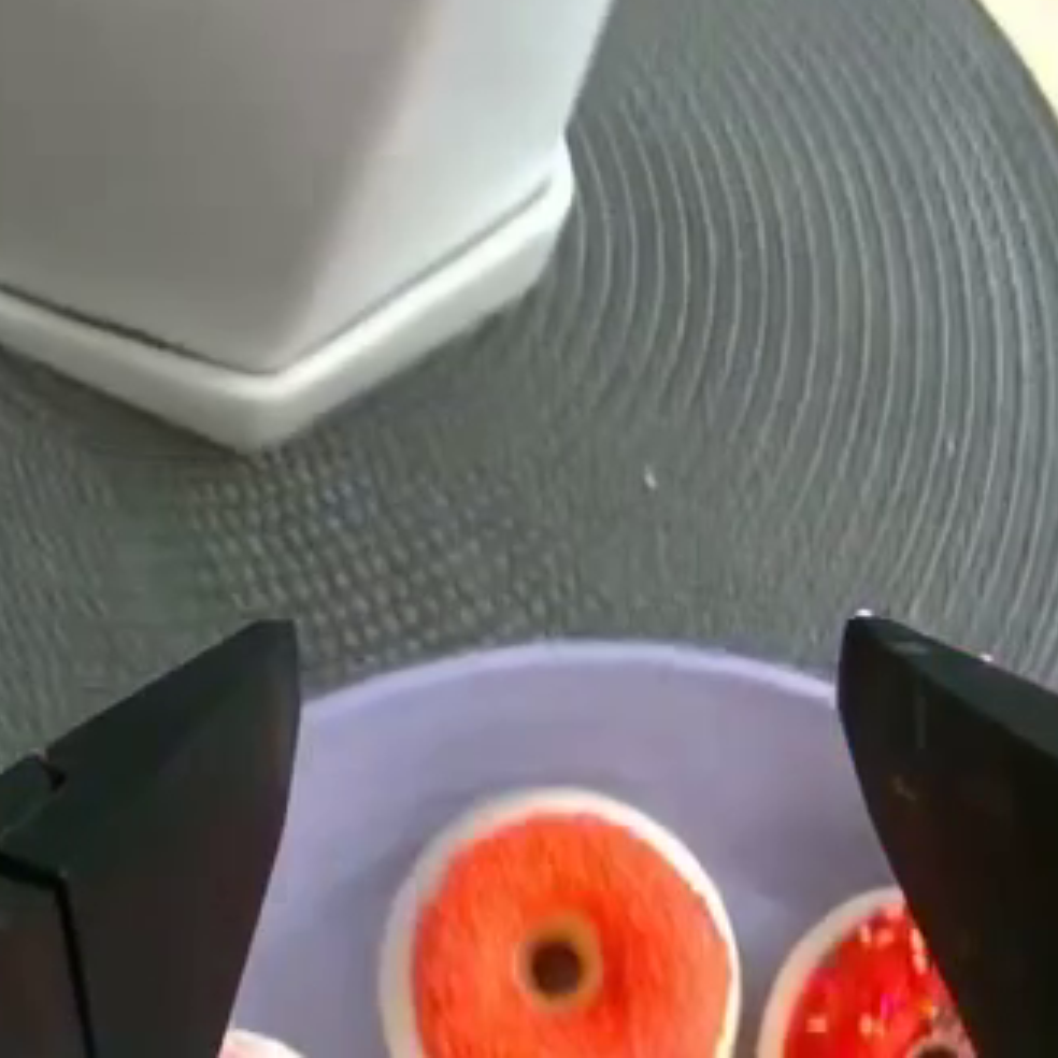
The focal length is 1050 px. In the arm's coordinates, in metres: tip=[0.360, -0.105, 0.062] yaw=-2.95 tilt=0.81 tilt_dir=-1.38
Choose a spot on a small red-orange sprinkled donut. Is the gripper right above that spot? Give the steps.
Small red-orange sprinkled donut: at (556, 946)
Where the gripper would land: (544, 769)
Gap right in the picture ≈ 0.001 m
Gap up in the picture ≈ -0.026 m
Picture right, in the arm's axes = (cos(yaw), sin(yaw)) = (cos(-2.95), sin(-2.95)) = (-0.982, -0.190)
Picture up, in the arm's axes = (-sin(yaw), cos(yaw)) = (0.190, -0.982)
Move = gap right × picture right + gap up × picture up = 0.001 × (-0.982, -0.190) + (-0.026) × (0.190, -0.982) = (-0.006, 0.025) m
Target = tip + move = (0.360, -0.105) + (-0.006, 0.025) = (0.354, -0.080) m
Length of the move = √((-0.006)² + 0.025²) = 0.026 m
Lined up (within 0.02 m)? 0.026 ≥ 0.02, so no
